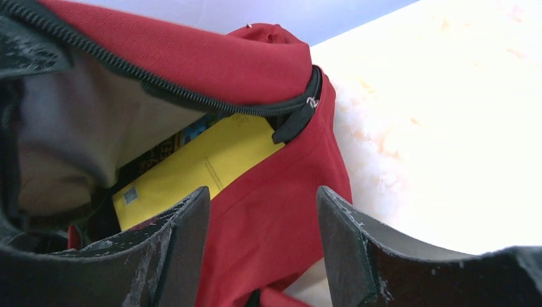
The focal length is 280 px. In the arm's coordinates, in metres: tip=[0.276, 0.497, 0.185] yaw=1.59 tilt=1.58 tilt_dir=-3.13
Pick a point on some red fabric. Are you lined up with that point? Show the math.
Red fabric: at (268, 63)
Going straight down, the gripper lands at: (294, 259)
Error right in the picture ~ 0.010 m, ignoring height (the point only appears left of the landing spot because of the viewpoint)
Error up in the picture ~ 0.079 m
Picture right, in the arm's axes = (cos(yaw), sin(yaw)) = (cos(1.59), sin(1.59)) = (-0.019, 1.000)
Picture up, in the arm's axes = (-sin(yaw), cos(yaw)) = (-1.000, -0.019)
Move = error right * picture right + error up * picture up = 0.010 * (-0.019, 1.000) + 0.079 * (-1.000, -0.019) = (-0.079, 0.008) m
New position = tip + move = (0.276, 0.497) + (-0.079, 0.008) = (0.197, 0.505) m
Distance to move = sqrt((-0.079)**2 + 0.008**2) = 0.079 m
Lined up (within 0.02 m)? 0.079 >= 0.02, so no
